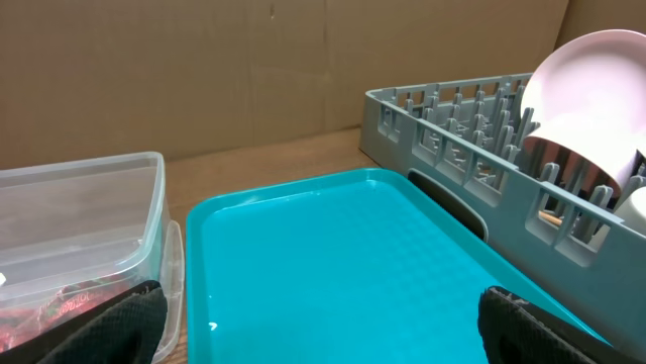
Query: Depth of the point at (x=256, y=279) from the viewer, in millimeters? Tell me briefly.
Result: The depth of the point at (x=256, y=279) is 328 millimeters.
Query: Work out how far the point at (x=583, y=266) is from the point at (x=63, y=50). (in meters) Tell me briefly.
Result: The point at (x=583, y=266) and the point at (x=63, y=50) sit about 0.660 meters from each other.
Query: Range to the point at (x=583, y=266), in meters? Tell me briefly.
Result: The point at (x=583, y=266) is at a depth of 0.271 meters.
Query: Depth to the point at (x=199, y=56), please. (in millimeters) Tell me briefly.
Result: The depth of the point at (x=199, y=56) is 521 millimeters.
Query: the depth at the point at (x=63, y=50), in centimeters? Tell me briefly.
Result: The estimated depth of the point at (x=63, y=50) from the camera is 45.2 centimeters.
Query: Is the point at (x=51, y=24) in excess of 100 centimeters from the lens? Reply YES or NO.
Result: NO
